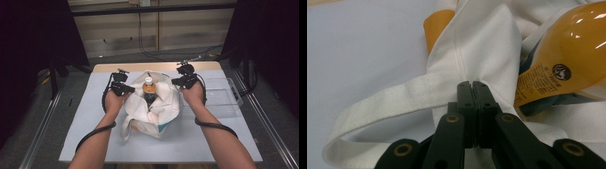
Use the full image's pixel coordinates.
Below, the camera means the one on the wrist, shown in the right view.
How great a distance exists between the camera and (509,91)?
0.107m

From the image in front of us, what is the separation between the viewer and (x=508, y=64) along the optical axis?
10.8 centimetres

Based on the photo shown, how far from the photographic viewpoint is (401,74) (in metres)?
0.187

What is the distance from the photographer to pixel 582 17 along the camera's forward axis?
86 mm

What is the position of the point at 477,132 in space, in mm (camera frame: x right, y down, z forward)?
(12, 26, 83)

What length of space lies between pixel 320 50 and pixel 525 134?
234 mm

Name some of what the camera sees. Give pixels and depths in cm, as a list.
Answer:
- handle strap (388, 101): 9.0 cm

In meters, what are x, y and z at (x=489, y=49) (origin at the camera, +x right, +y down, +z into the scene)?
(0.024, -0.026, 0.112)

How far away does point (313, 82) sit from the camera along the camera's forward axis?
168mm

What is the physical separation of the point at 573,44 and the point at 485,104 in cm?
5.8

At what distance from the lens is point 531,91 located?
0.402 feet

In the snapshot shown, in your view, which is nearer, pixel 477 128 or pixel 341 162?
pixel 477 128

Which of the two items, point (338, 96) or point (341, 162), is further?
point (338, 96)

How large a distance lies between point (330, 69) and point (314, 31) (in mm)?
59

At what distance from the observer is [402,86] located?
9.5 centimetres

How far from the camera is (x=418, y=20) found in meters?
0.221

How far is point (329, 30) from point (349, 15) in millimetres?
33

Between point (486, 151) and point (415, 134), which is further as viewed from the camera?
point (415, 134)
